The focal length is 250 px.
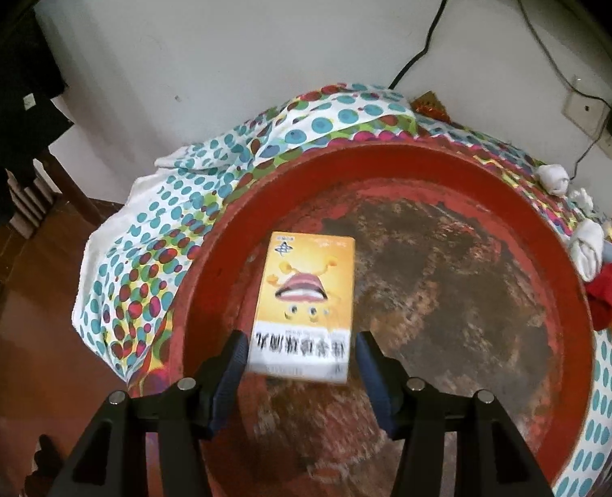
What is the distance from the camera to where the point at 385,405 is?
0.066 meters

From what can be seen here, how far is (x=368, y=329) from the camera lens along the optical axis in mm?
146

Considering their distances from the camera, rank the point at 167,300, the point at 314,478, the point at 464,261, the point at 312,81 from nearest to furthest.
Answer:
the point at 314,478 < the point at 464,261 < the point at 167,300 < the point at 312,81

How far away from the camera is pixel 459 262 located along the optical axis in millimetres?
170

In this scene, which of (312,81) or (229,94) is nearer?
(312,81)

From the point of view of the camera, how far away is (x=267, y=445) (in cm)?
10.7

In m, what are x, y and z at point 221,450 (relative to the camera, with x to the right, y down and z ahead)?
(-0.044, 0.103, 0.091)

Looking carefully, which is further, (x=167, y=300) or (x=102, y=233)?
(x=102, y=233)

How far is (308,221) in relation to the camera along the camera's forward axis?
0.194 meters

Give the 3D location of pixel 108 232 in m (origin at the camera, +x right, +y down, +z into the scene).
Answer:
(-0.385, -0.040, 0.372)

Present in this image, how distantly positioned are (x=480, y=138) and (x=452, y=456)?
39.4 cm

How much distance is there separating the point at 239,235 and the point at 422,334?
137 millimetres

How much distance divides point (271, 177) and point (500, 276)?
0.202m

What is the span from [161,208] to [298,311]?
41.7cm

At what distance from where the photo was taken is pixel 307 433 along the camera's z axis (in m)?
0.112

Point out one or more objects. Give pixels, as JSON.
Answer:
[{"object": "worn round red tray", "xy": [518, 222]}]

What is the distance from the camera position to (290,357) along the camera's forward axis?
11.1 centimetres

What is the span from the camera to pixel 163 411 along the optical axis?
51 mm
